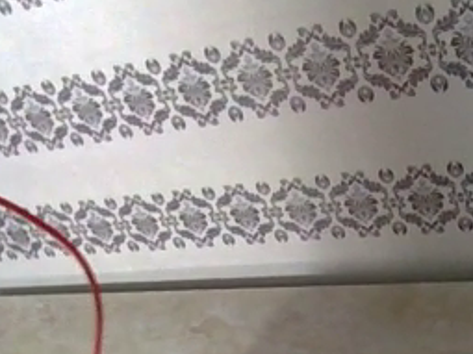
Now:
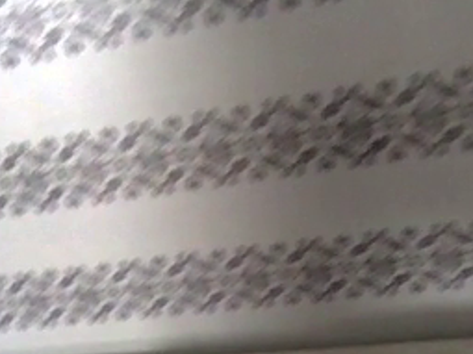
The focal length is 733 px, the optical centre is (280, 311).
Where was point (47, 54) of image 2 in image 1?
out of view
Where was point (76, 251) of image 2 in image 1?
[237, 167]
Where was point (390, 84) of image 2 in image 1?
out of view
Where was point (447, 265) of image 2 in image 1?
out of view
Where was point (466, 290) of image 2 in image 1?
out of view
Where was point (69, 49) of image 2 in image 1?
out of view
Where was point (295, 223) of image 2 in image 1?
out of view
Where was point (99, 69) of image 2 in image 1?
out of view
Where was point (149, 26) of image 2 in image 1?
out of view
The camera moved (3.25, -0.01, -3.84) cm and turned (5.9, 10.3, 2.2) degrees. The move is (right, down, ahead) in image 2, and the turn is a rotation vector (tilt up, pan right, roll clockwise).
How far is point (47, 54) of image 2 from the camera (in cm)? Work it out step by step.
In image 1: out of view, so can't triangulate
Estimated depth: about 59.0 cm
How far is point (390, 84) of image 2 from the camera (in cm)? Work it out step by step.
In image 1: out of view, so can't triangulate
Estimated depth: about 56.0 cm
